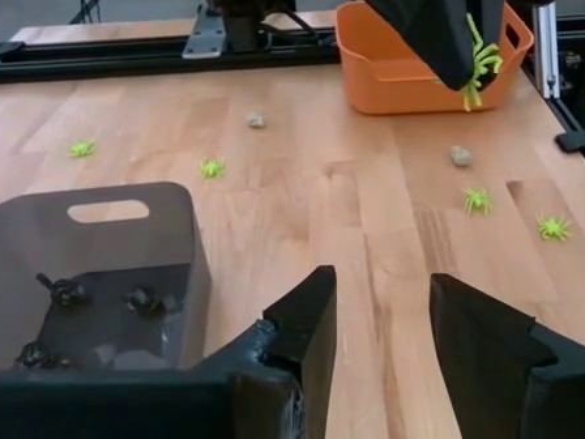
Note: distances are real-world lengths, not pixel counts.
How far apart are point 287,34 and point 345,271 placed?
392mm

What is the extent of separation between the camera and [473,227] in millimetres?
352

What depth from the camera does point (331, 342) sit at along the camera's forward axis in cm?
9.0

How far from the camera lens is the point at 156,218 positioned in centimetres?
32.3

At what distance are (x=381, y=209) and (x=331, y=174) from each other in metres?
0.068

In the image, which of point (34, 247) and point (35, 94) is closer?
point (34, 247)

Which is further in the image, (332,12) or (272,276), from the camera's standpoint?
(332,12)

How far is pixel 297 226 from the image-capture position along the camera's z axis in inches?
14.81

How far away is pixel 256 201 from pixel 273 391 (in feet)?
1.172

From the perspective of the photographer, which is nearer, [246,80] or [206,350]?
[206,350]

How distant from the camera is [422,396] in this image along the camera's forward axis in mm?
263

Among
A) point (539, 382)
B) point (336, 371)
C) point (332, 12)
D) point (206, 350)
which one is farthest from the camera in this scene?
point (332, 12)

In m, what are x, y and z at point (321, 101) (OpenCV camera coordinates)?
(0.036, -0.143, 0.510)

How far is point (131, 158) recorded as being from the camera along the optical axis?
1.536ft

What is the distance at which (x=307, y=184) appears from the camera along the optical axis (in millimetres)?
411

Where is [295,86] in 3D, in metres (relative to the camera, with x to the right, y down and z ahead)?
(0.005, -0.168, 0.539)

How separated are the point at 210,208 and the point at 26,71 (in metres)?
0.385

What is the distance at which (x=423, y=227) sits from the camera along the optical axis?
1.175 feet

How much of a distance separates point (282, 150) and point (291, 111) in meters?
0.072

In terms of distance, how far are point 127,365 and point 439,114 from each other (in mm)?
395

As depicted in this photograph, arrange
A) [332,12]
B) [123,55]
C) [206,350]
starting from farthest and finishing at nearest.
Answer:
[332,12] → [123,55] → [206,350]

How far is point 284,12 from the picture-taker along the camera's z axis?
0.587 meters

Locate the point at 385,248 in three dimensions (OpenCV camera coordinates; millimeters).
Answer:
(78, 25, 347)
